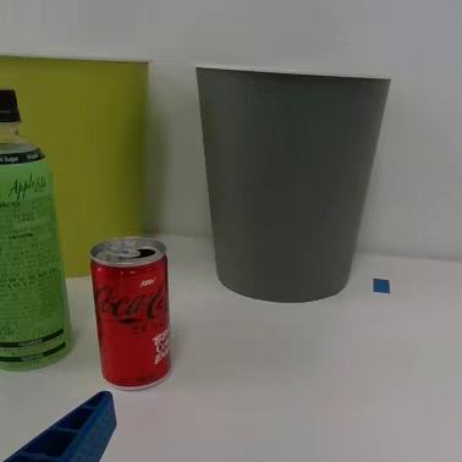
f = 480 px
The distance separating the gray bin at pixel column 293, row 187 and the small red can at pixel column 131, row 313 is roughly 7.9 inches.
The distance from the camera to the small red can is 13.1 inches.
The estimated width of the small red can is 2.0 inches.
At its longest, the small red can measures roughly 4.4 inches.
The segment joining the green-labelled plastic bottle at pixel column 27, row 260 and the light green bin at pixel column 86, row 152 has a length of 7.3 inches.
